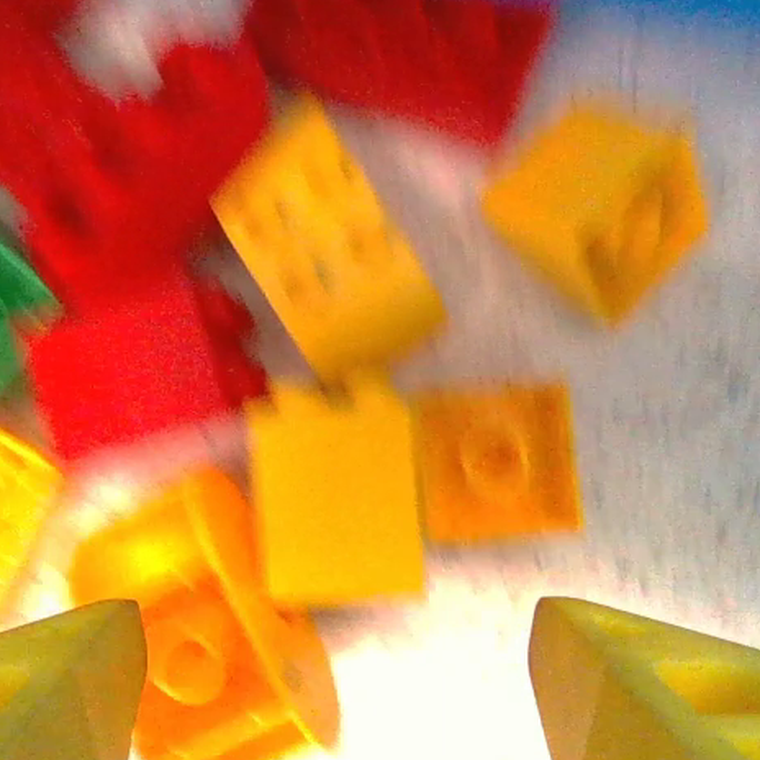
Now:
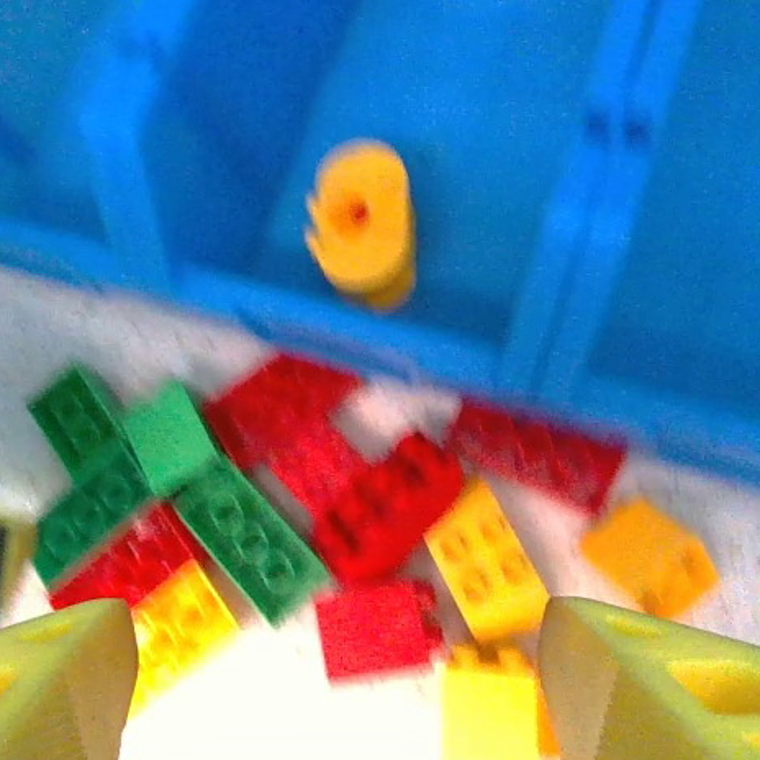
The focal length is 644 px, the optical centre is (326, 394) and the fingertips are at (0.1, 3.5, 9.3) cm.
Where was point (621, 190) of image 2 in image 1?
out of view
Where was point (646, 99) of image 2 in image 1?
out of view
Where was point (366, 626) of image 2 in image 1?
[118, 365]
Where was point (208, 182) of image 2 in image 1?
out of view
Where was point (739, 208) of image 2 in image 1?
out of view
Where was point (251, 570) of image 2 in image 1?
out of view
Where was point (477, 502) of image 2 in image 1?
[301, 141]
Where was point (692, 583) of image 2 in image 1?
[667, 234]
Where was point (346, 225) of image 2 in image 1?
out of view
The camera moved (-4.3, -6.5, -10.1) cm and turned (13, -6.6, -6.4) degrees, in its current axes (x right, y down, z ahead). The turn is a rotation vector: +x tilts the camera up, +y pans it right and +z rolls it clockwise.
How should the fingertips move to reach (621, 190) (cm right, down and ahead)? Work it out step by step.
Match in image 1: out of view, so can't triangulate
Depth ≈ 16.5 cm
Right of the camera = (x - centre x) × depth / focal length = (621 - 326) × 16.5 / 644 = 7.6 cm
Down from the camera = (y - centre y) × depth / focal length = (190 - 394) × 16.5 / 644 = -5.2 cm
Offset = (right, down, depth) - fingertips = (7.6, -5.2, 16.5) - (0.1, 3.5, 9.3) = (7.5, -8.7, 7.2) cm
Between the fingers? no
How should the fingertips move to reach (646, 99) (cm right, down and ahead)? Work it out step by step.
Match in image 1: out of view, so can't triangulate
Depth ≈ 17.0 cm
Right of the camera ≈ 8.6 cm
Down from the camera ≈ -7.9 cm
Offset = (right, down, depth) - fingertips = (8.6, -7.9, 17.0) - (0.1, 3.5, 9.3) = (8.5, -11.4, 7.7) cm
Between the fingers? no
